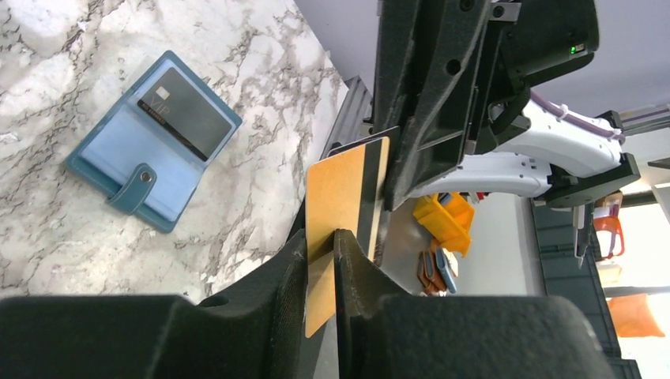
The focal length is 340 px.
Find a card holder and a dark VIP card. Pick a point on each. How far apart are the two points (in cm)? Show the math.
Card holder: at (143, 157), depth ≈ 31.0 cm
Dark VIP card: at (173, 102), depth ≈ 33.9 cm
Gap in the image plane ≈ 6.0 cm
Depth gap = 33.9 − 31.0 = 2.9 cm
Total distance = √(gap in the image plane² + depth gap²) = √(6.0² + 2.9²) = 6.7 cm
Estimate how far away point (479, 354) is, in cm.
3.0
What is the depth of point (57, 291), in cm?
24.8
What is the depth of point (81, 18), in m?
0.301
